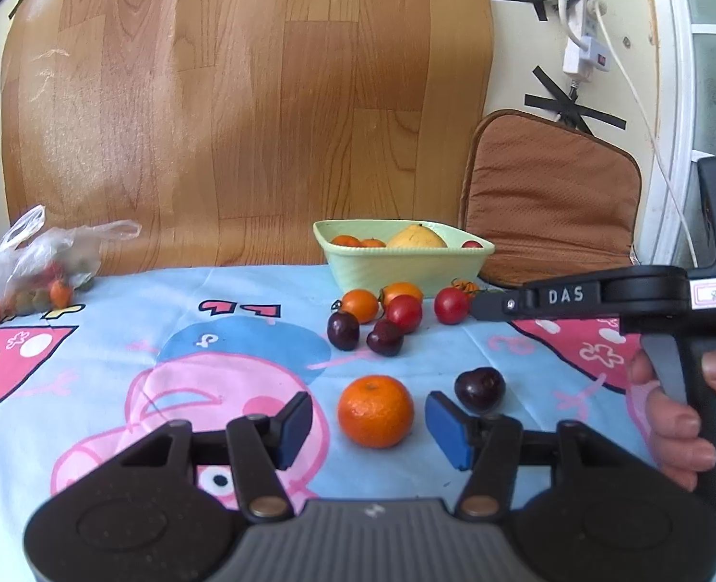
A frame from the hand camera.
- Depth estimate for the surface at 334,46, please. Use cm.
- 35.8 centimeters
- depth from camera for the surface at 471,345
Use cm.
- 25.7 centimeters
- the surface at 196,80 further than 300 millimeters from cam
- Yes
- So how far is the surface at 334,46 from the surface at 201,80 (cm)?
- 16.9 centimeters
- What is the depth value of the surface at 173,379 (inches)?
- 8.1 inches
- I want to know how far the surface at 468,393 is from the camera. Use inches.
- 7.2 inches
